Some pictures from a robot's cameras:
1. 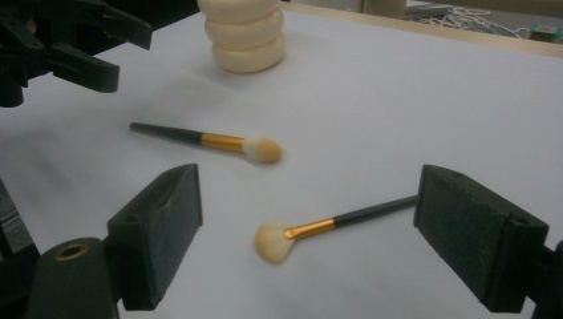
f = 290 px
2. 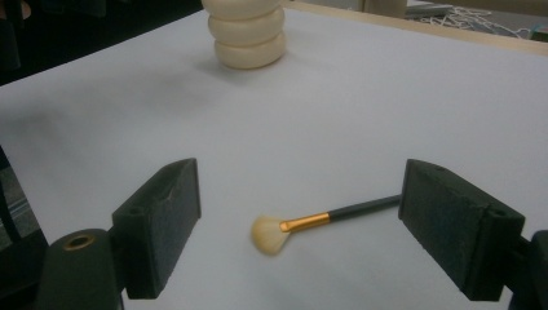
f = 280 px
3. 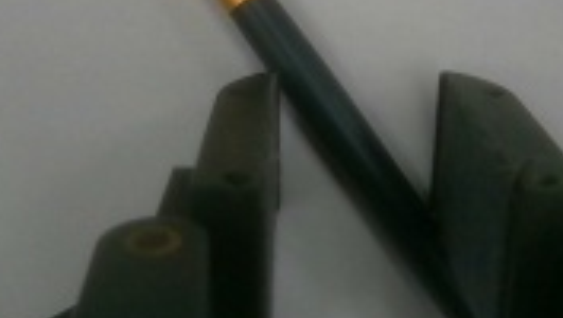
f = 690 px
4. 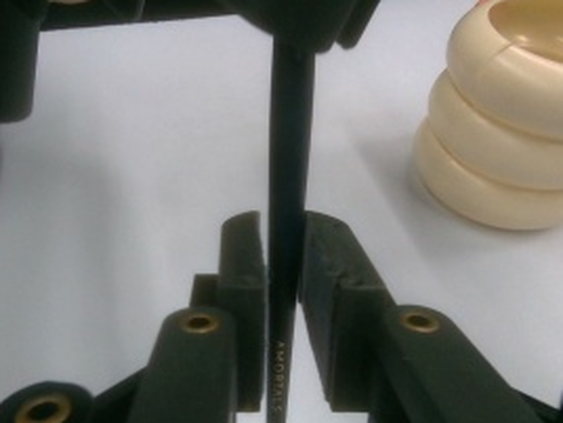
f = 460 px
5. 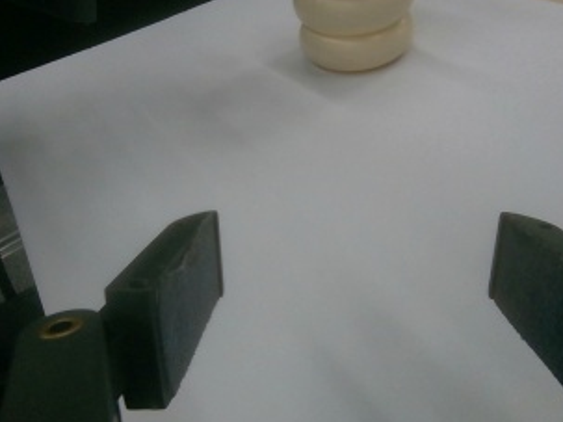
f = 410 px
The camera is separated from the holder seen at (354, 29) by 12.3 inches.
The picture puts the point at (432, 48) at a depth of 13.7 inches.
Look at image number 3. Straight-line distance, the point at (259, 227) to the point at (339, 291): 1.8 inches.
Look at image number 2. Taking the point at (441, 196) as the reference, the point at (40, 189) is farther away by 7.1 inches.
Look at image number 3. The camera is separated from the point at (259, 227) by 2.9 inches.
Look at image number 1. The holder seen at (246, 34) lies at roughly 13.5 inches from the camera.
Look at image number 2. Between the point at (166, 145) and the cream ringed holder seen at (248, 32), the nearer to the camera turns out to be the point at (166, 145).
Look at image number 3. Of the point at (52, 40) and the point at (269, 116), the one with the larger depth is the point at (52, 40).
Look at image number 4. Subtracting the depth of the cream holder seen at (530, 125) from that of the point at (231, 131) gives 3.8 inches.
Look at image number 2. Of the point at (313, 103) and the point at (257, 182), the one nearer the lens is the point at (257, 182).
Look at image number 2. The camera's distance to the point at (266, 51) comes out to 14.4 inches.
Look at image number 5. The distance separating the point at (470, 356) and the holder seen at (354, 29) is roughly 10.0 inches.
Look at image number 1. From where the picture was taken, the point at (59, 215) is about 9.5 inches away.
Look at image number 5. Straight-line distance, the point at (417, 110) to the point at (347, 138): 2.3 inches.
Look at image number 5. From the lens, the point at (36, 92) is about 17.1 inches away.
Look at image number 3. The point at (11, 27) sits 4.5 inches from the camera.
